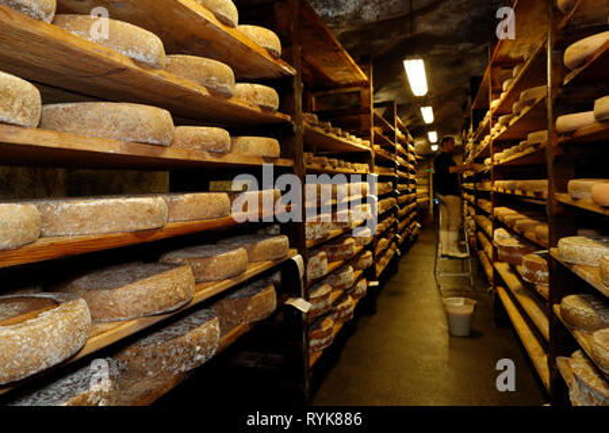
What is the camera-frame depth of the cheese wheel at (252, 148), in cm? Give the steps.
Opposite edges: (231, 144), (280, 148)
Physical size across the view ~ 26.2 cm
Apparent size = sqrt((280 - 231)**2 + (148 - 144)**2) = 49 px
Focal length ~ 380 px
Depth = focal length * physical size / apparent size = 380 * 26.2 / 49 = 203.2 cm
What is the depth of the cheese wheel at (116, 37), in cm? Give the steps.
Opposite edges: (56, 15), (166, 60)
Physical size across the view ~ 38.4 cm
Apparent size = sqrt((166 - 56)**2 + (60 - 15)**2) = 119 px
Depth = focal length * physical size / apparent size = 380 * 38.4 / 119 = 122.6 cm
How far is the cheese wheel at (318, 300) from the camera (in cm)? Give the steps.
Opposite edges: (319, 283), (320, 315)
Physical size across the view ~ 24.7 cm
Apparent size = sqrt((320 - 319)**2 + (315 - 283)**2) = 32 px
Depth = focal length * physical size / apparent size = 380 * 24.7 / 32 = 293.3 cm
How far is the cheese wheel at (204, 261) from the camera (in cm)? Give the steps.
Opposite edges: (160, 261), (247, 252)
Physical size across the view ~ 39.6 cm
Apparent size = sqrt((247 - 160)**2 + (261 - 252)**2) = 87 px
Depth = focal length * physical size / apparent size = 380 * 39.6 / 87 = 173.0 cm
